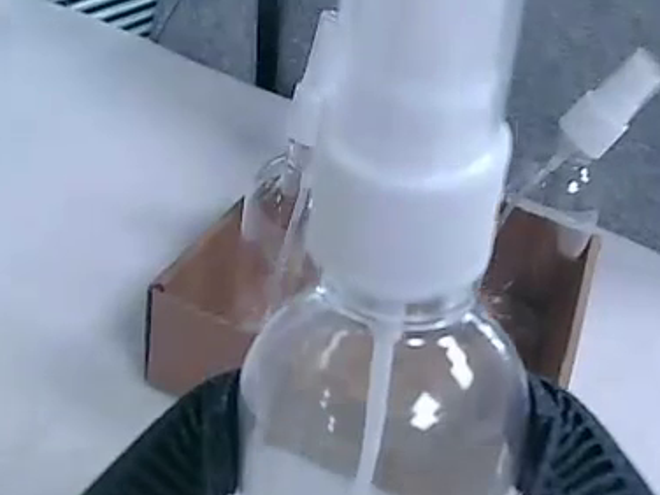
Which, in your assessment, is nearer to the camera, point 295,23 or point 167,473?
point 167,473

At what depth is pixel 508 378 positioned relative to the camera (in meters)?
0.119

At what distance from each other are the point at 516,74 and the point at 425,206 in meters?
0.375

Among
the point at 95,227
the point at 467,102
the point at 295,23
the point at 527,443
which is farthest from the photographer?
the point at 295,23

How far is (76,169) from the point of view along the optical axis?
435mm

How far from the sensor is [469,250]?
105 millimetres

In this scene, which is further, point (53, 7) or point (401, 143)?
point (53, 7)

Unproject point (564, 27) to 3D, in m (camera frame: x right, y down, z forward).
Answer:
(0.126, -0.119, 0.423)

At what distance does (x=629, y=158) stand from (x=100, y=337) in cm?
29.7

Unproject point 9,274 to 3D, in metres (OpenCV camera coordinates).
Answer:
(-0.140, 0.012, 0.362)

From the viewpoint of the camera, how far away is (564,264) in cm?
35.7

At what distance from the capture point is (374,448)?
0.111 meters

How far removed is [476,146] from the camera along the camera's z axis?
96 millimetres

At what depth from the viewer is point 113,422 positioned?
30.7cm

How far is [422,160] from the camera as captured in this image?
9.5 centimetres

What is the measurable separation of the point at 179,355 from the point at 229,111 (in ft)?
0.827

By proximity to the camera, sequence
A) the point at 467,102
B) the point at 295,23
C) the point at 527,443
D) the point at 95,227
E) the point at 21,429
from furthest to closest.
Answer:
the point at 295,23 > the point at 95,227 > the point at 21,429 > the point at 527,443 > the point at 467,102

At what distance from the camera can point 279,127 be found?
1.672 ft

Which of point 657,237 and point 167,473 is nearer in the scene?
point 167,473

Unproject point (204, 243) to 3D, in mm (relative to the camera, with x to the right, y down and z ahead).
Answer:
(-49, -2, 318)

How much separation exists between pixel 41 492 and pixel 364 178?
0.227 metres

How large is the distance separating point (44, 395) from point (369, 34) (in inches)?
10.30

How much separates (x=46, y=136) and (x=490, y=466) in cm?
39.5
